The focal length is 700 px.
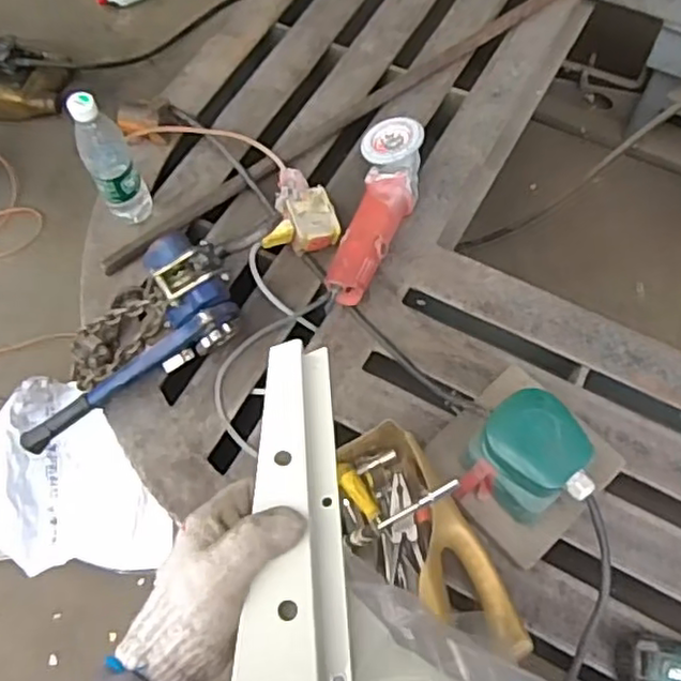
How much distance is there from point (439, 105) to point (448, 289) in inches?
14.02

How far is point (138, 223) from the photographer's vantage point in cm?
106.1

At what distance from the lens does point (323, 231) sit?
0.993 meters

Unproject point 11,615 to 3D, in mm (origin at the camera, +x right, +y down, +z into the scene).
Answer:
(-621, 518, 1319)

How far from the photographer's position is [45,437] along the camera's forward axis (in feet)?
2.914

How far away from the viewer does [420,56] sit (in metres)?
1.197

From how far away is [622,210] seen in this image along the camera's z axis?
155.3cm

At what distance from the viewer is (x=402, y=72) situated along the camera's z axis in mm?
1181

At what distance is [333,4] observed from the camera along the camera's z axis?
49.92 inches

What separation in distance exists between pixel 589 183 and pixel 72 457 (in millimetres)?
1211

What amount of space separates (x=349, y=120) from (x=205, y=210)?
0.280 m

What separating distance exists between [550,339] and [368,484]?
1.061ft

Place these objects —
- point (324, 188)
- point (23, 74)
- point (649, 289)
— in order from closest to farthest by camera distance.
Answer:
point (324, 188) → point (649, 289) → point (23, 74)

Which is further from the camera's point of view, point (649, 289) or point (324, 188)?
point (649, 289)

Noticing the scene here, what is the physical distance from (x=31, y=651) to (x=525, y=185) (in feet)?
4.958

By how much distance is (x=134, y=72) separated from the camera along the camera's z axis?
6.587ft

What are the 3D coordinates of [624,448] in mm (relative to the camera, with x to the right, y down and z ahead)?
(358, 136, 881)

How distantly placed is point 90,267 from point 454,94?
0.645 meters

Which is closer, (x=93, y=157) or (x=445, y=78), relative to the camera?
(x=93, y=157)

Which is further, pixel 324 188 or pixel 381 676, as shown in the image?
pixel 324 188

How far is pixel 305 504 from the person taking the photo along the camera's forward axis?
446mm

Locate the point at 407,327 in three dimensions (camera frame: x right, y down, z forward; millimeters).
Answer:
(93, -19, 971)

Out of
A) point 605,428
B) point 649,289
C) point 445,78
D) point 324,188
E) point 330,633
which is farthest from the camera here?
point 649,289
